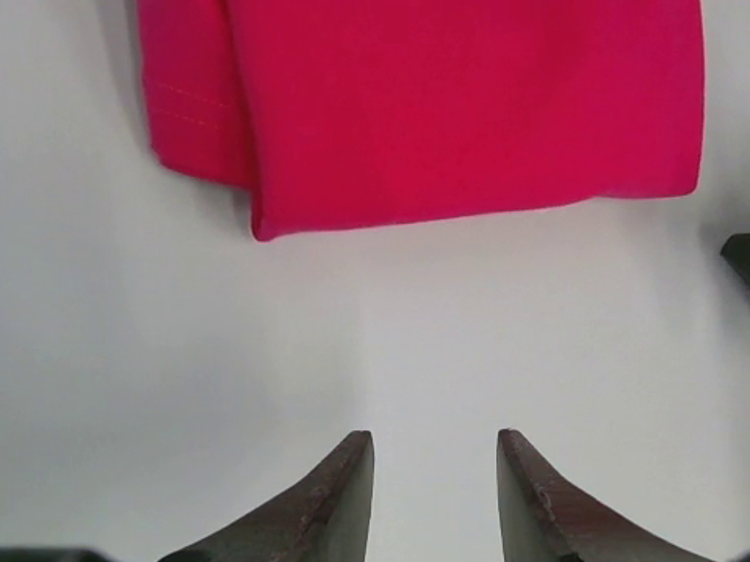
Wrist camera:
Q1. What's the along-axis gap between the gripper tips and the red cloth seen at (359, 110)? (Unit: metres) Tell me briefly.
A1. 0.094 m along the approach axis.

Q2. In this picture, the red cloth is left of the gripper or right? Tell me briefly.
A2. From what I can see, left.

